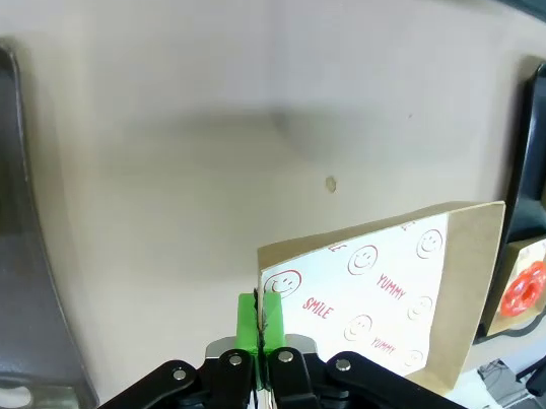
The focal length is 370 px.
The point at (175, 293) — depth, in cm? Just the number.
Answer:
33.7
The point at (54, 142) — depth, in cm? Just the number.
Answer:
26.1
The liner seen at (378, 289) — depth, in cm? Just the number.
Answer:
17.5
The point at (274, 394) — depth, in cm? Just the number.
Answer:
8.2
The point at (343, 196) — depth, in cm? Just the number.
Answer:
34.4
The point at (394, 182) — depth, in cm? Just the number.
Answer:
35.3
